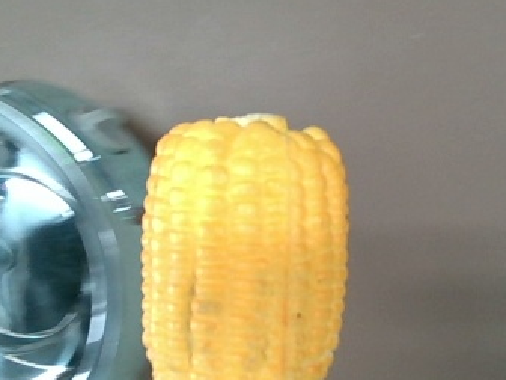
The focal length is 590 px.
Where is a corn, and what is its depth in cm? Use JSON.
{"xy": [246, 202], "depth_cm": 12.5}
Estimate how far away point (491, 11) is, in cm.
41.5
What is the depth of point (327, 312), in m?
0.134
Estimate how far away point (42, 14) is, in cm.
44.3
